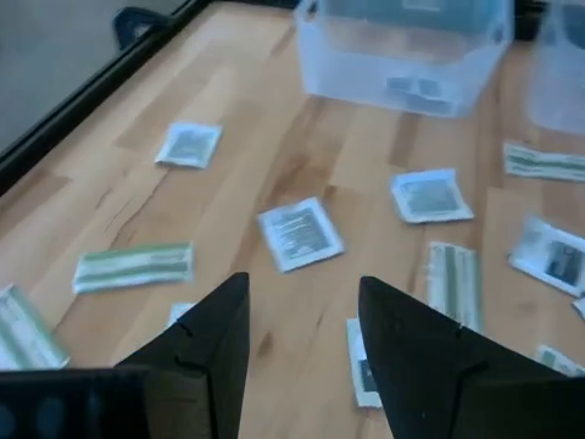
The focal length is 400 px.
In the actual world, pixel (101, 162) is how far from pixel (201, 129), in mm?
102 millimetres.

Checking: how far is pixel (540, 103) from my camera right now, in mm?
393 millimetres.

please estimate depth for pixel (206, 242)
Measure in mm.
310 millimetres.

Let me check the distance from pixel (540, 103) to pixel (349, 268). Measure in mm.
267 millimetres.

How far off is pixel (189, 78) from pixel (206, 242), in mm?
243 millimetres.

Check: pixel (563, 310) nearer than 200 millimetres to camera? True or false?
False.

Which is closer to where the photo was taken from, pixel (349, 268) or pixel (189, 78)?
Pixel (349, 268).

What's the camera depth reading for pixel (201, 129), in mm?
397 millimetres.

